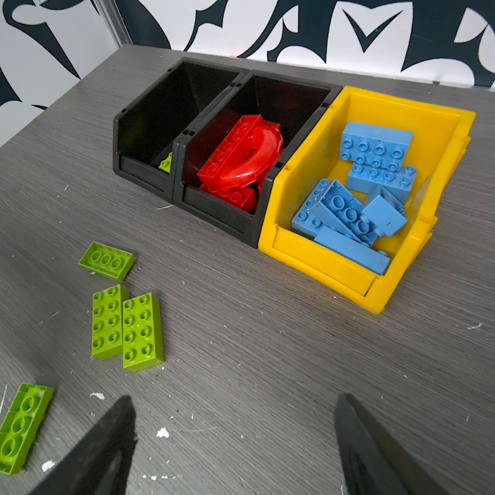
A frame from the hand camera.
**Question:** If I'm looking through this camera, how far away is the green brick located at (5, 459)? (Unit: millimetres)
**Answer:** 246 mm.

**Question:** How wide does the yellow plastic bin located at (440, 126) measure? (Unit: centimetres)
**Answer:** 12.5 cm.

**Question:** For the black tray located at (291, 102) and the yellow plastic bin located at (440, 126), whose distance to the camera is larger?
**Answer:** The black tray.

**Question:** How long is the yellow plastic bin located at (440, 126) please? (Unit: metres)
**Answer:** 0.185 m.

